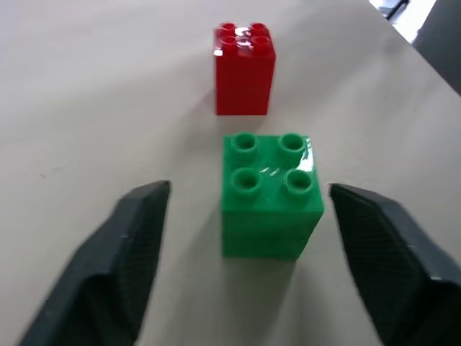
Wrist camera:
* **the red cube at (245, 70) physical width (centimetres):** 3.1
